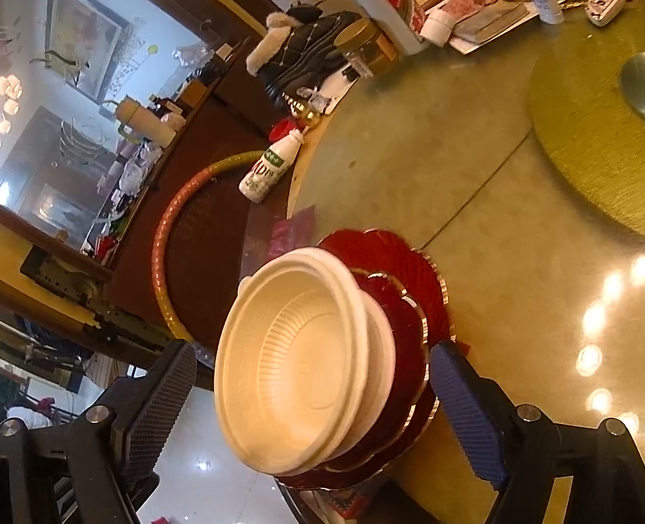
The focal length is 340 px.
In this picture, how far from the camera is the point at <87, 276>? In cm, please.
101.9 cm.
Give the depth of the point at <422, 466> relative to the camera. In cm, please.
22.9 cm.
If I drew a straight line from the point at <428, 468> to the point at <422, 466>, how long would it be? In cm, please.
0.5 cm.
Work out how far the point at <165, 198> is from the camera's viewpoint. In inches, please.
45.0 in.
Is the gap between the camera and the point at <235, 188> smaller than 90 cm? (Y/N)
N.
